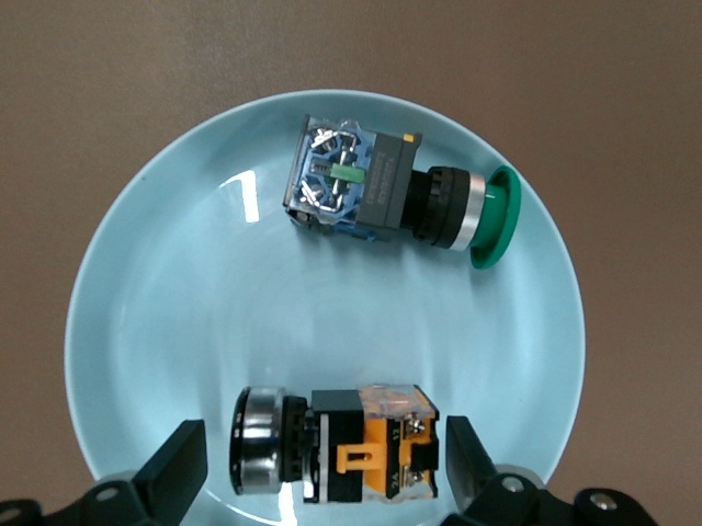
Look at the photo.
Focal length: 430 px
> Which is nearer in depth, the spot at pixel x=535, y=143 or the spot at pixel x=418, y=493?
spot at pixel x=418, y=493
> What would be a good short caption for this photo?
Two push-button switches on a blue plate
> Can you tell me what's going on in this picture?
Two push-button switches, one with a green button and one with an orange and black body, lie on a light blue plate on a brown surface, with black gripper fingers on either side of the lower one.
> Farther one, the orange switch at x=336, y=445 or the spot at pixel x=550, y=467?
spot at pixel x=550, y=467
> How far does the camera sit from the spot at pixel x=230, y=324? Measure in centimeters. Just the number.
16.3
